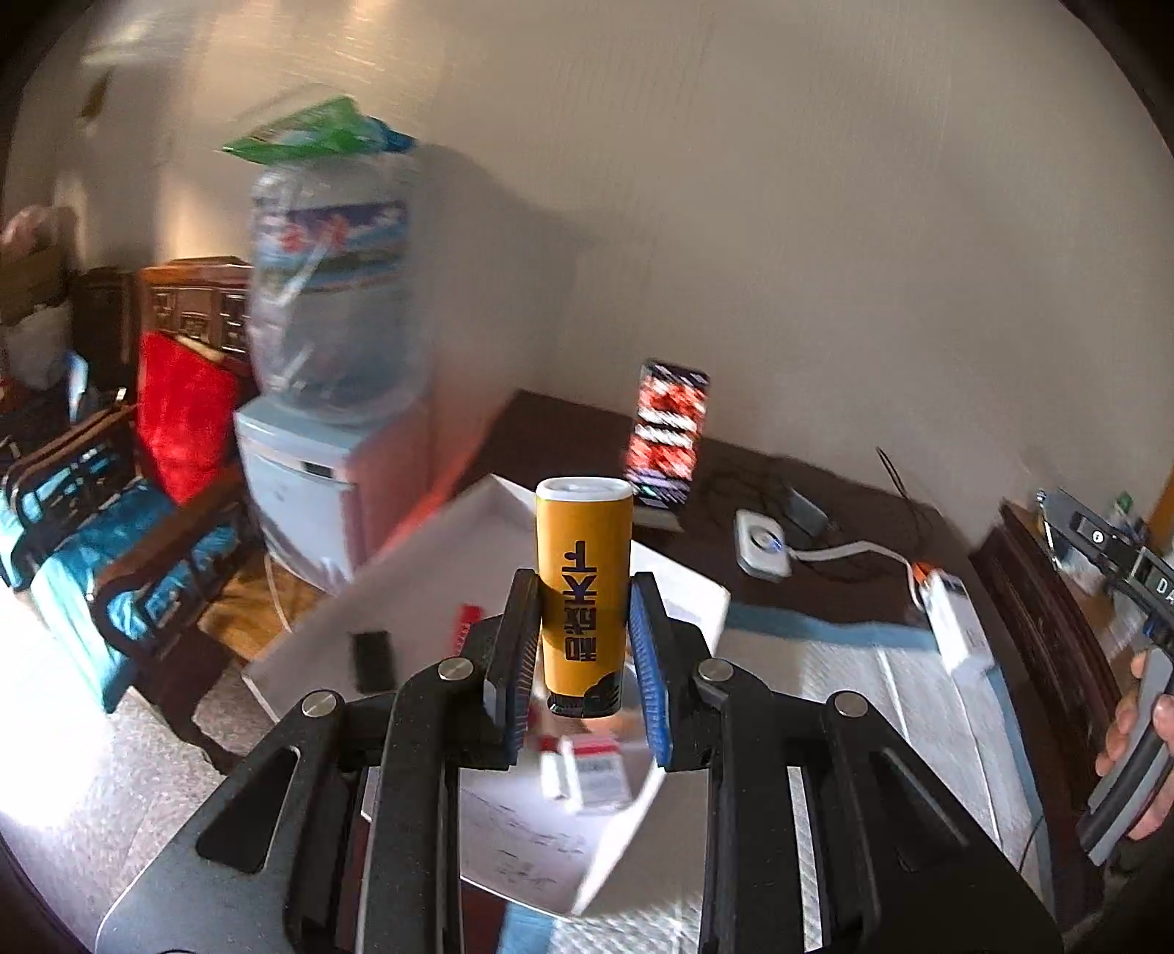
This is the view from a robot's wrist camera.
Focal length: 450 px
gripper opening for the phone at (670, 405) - 3 inches
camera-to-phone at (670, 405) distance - 19 inches
